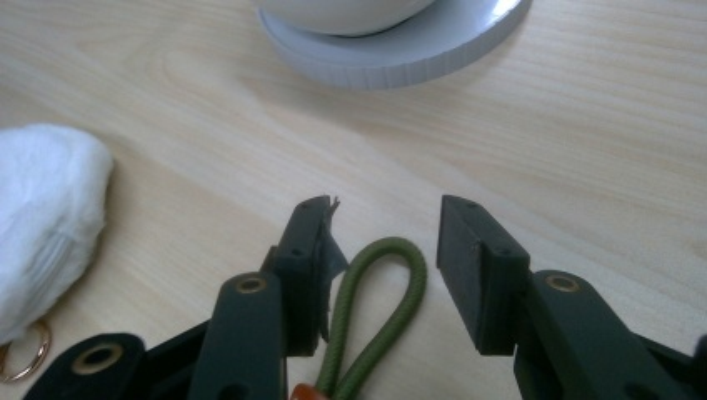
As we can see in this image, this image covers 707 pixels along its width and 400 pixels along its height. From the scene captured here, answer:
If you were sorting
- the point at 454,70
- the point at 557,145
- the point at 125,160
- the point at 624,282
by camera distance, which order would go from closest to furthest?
the point at 624,282
the point at 557,145
the point at 454,70
the point at 125,160

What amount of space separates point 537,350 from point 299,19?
0.16 m

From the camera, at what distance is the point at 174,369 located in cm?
6.3

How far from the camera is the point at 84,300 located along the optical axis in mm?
181

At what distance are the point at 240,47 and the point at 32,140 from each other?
5.05 inches

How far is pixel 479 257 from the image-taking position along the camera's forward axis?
0.254 ft

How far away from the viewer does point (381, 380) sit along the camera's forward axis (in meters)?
0.14

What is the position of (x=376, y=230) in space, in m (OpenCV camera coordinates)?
(0.011, 0.014, 0.166)

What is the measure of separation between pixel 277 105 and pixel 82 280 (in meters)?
0.14

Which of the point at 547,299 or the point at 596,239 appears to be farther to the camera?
the point at 596,239

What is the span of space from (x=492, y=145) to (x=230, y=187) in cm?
13.3

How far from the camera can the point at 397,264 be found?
15.8 cm

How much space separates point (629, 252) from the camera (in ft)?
0.47

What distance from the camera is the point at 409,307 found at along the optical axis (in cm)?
14.5

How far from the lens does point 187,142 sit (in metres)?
0.21

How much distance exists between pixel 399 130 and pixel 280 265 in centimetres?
12.8

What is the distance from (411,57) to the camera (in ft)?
0.60

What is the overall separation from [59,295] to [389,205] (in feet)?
0.53

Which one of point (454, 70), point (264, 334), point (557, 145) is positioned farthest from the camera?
point (454, 70)

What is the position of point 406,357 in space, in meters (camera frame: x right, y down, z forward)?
(0.021, 0.062, 0.142)

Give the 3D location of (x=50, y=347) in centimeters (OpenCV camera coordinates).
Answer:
(-14.6, 7.2, 17.4)

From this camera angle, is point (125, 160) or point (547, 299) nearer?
point (547, 299)

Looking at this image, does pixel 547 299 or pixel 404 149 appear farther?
pixel 404 149
